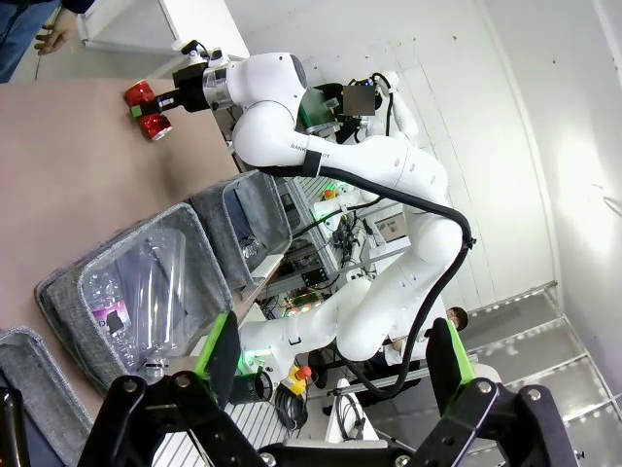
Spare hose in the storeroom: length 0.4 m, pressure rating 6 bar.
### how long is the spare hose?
The spare hose is 0.4 m long.

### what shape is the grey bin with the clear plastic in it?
It's rectangular with rounded corners.

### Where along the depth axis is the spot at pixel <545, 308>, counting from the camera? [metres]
~3.06m

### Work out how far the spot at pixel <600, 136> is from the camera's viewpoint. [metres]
~1.62m

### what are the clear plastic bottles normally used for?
Holding drinks

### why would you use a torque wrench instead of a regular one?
It lets you tighten a bolt to a set torque so you don't over- or under-tighten it.

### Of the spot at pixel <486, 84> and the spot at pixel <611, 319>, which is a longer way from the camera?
the spot at pixel <486, 84>

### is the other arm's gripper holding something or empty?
Holding something

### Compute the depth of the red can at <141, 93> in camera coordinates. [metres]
~0.61m

